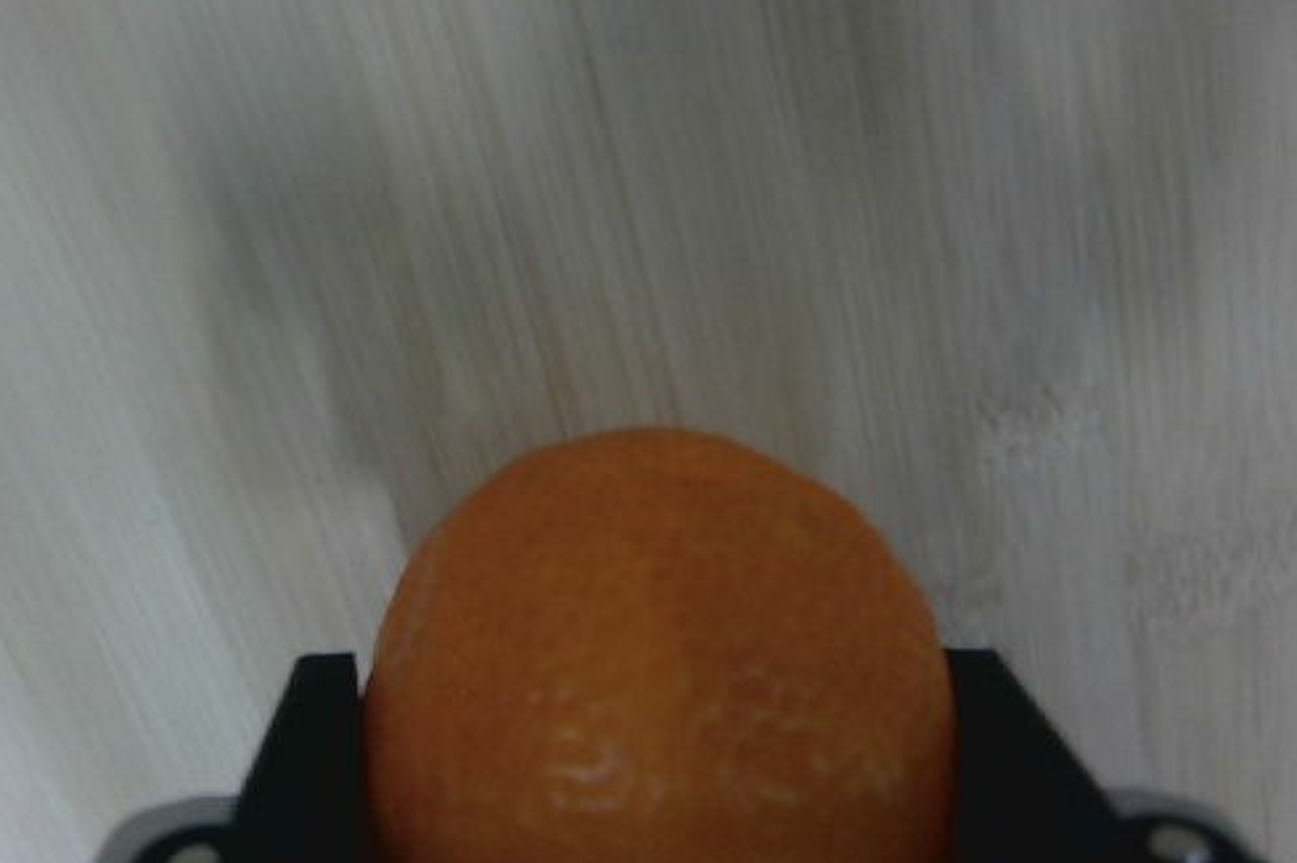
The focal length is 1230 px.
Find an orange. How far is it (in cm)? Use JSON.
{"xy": [657, 679], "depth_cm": 12.0}
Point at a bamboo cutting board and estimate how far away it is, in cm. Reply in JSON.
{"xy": [292, 78], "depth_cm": 15.6}
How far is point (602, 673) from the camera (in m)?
0.120
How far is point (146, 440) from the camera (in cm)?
17.3
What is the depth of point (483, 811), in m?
0.117
